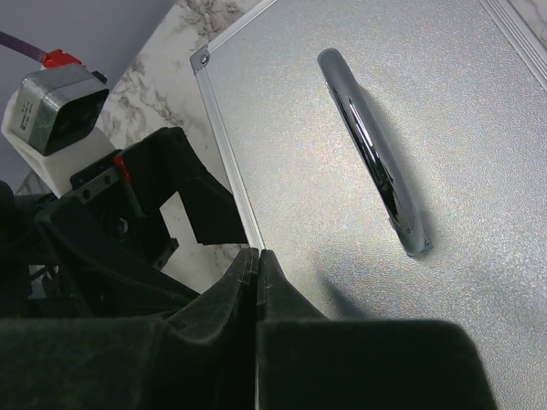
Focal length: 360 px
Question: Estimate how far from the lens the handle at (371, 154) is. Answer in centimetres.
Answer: 12.4

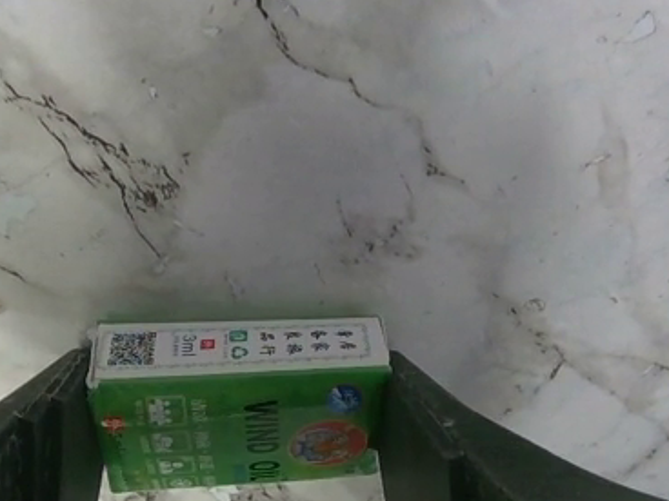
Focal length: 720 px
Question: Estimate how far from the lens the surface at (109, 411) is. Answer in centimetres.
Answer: 12.7

